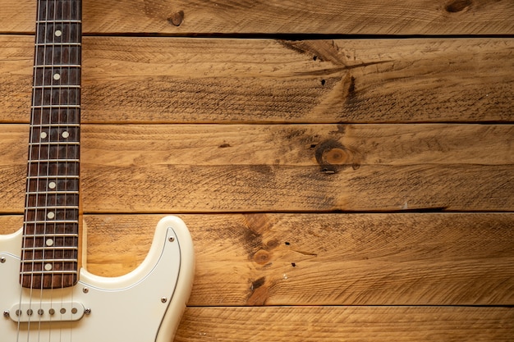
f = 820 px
(1) From where this photo was taken, how far away is the wood knot at 335,157?
Solution: 0.899 m
(2) Report the depth value at the metal fret at 48,271.
Solution: 0.794 m
(3) How far from the camera would you say the point at 217,2 is?
Solution: 0.910 m
(4) Kindly provide the distance between the wood knot at 335,157 and the point at 315,176.
Solution: 0.031 m
